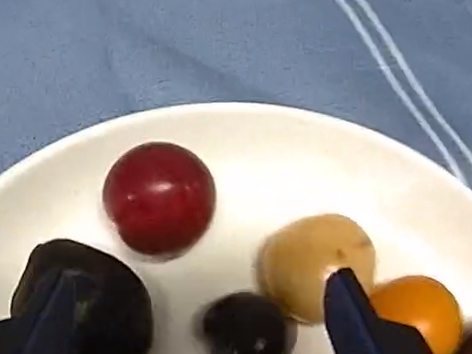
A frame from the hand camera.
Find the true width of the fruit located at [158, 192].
0.035 metres.
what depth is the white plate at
0.196 metres.
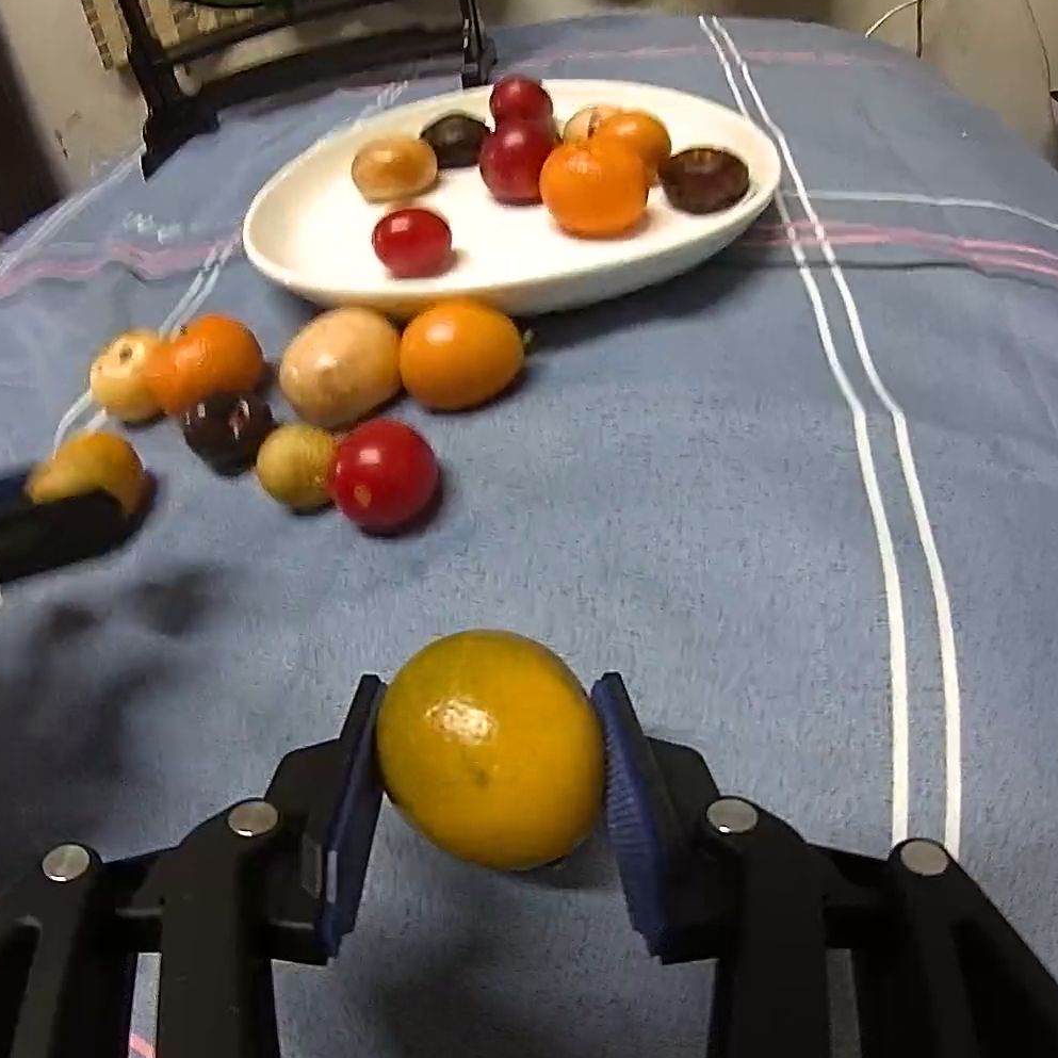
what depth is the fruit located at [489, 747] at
0.092 metres.
